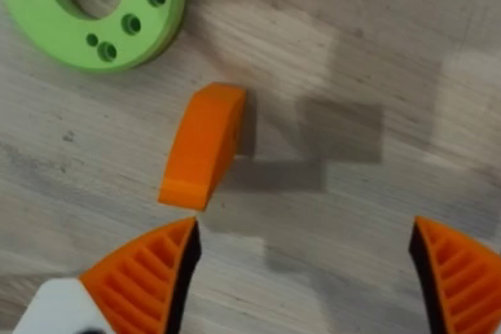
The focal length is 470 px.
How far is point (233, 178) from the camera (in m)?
0.29
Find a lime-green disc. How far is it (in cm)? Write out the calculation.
Position in the image: (104, 45)
Opposite edges: (23, 30), (176, 30)
Size in the image = 176 - 23 = 153 px
Actual size ≈ 7.7 cm
Distance from the camera = focal length · actual size / size in the image = 470 · 7.7 / 153 = 23.7 cm
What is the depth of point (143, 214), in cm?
29.8
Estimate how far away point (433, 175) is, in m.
0.28
